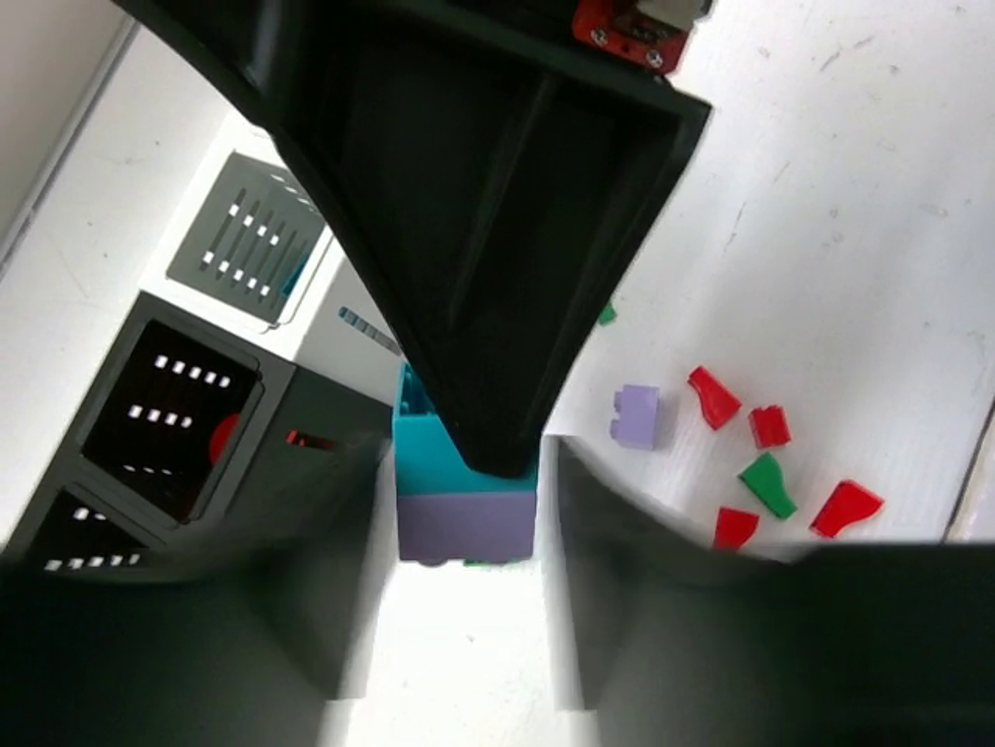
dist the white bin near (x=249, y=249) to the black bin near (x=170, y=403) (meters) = 0.10
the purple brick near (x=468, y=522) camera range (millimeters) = 138
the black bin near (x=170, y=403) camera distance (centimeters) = 34
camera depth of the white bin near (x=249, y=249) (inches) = 14
